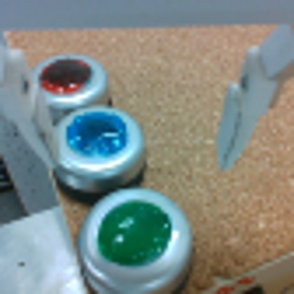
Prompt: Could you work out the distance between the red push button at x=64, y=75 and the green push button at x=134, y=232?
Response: 0.154 metres

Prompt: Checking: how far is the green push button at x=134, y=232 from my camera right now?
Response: 0.207 metres

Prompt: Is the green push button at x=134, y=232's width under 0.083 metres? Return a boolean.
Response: true

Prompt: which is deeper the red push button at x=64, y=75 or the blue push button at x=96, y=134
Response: the red push button

